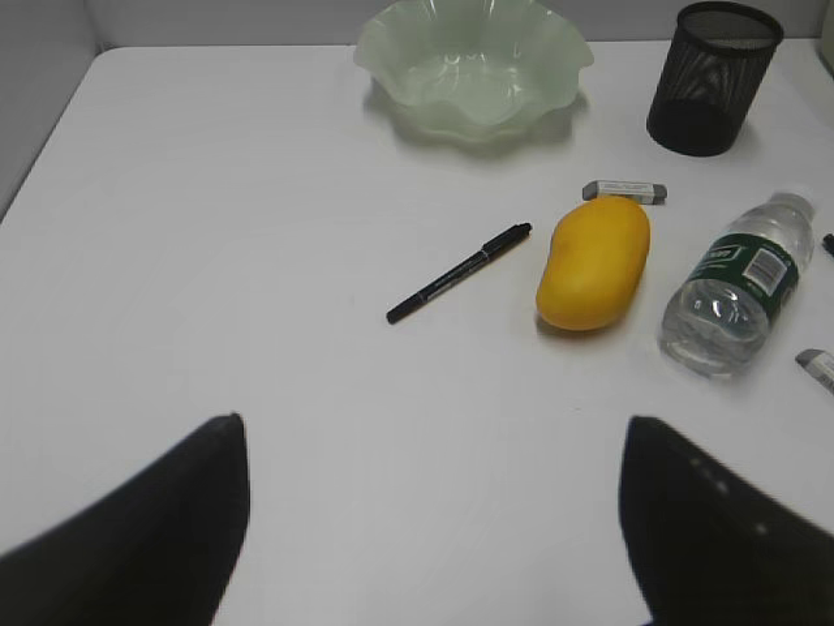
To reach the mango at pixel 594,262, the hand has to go right.
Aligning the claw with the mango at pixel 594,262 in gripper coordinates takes 11.0 centimetres right and 5.6 centimetres down.
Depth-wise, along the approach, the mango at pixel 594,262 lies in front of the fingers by 29.4 centimetres.
